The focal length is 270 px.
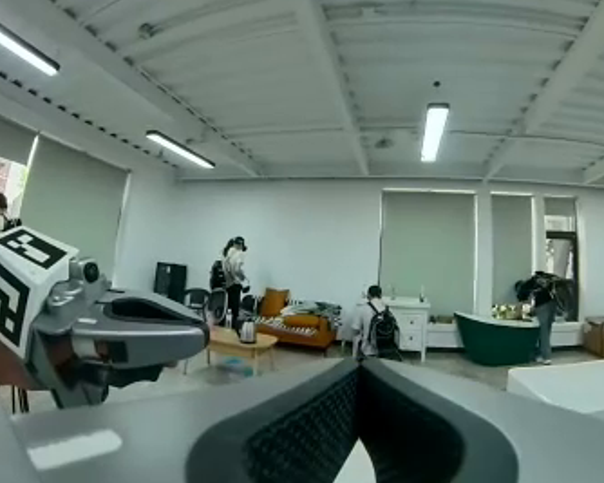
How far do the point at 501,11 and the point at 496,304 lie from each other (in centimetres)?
395.5

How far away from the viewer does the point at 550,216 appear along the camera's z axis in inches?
131.67

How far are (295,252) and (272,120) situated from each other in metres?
2.220

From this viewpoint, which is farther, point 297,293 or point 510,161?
point 297,293

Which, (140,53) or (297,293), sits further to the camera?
(297,293)

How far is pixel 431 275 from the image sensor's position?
3981mm

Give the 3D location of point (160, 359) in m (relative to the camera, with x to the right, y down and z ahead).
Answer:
(-0.116, 0.093, 0.209)

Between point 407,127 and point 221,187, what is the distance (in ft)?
12.164

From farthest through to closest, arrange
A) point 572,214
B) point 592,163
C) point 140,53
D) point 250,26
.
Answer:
point 572,214
point 592,163
point 140,53
point 250,26

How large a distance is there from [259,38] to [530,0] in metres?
1.986

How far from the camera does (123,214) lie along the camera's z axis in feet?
15.346

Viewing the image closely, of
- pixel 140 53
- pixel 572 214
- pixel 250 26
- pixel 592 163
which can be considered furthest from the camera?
pixel 572 214

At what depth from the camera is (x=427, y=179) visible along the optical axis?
4077mm

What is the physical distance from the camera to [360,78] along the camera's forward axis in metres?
2.211

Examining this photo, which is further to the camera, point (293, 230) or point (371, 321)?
point (293, 230)

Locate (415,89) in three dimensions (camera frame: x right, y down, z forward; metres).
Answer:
(1.016, -1.446, 2.205)

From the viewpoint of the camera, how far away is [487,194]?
3.718 metres

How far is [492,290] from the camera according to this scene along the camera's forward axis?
3.591 m

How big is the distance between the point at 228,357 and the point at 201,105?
3038 mm

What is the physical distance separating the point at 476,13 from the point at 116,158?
5321mm

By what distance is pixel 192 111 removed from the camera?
10.324 feet

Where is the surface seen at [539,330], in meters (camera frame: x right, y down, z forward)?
(3.101, 1.264, 2.712)

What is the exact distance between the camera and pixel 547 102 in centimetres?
163.3
